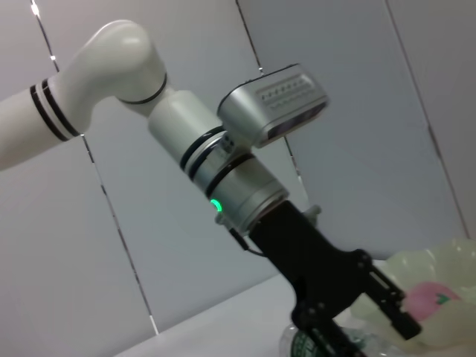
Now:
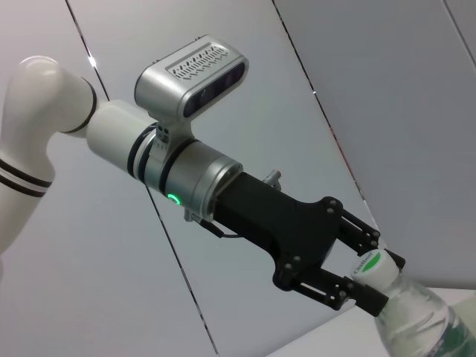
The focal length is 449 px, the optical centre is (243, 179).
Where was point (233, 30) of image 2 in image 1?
out of view
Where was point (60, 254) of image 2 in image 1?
out of view
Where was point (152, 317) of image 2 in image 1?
[88, 279]
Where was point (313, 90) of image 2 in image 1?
[259, 66]
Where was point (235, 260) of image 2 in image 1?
[174, 227]
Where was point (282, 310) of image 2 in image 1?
[217, 275]
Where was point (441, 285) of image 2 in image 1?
hidden
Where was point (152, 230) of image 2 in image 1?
[91, 194]
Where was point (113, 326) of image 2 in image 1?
[48, 287]
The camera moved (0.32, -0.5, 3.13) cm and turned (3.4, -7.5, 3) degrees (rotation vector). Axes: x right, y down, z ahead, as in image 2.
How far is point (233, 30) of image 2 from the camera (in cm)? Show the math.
In image 1: out of view, so can't triangulate
Depth ≈ 94.5 cm
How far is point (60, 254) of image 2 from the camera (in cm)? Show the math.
In image 1: out of view, so can't triangulate
Depth ≈ 80.5 cm
